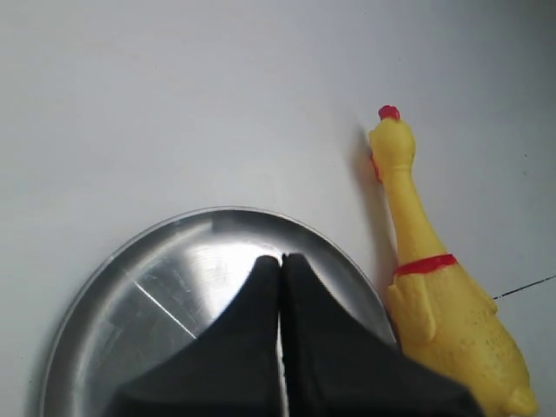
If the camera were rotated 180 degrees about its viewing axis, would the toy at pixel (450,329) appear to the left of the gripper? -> yes
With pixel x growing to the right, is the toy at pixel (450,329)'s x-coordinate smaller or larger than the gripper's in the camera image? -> larger
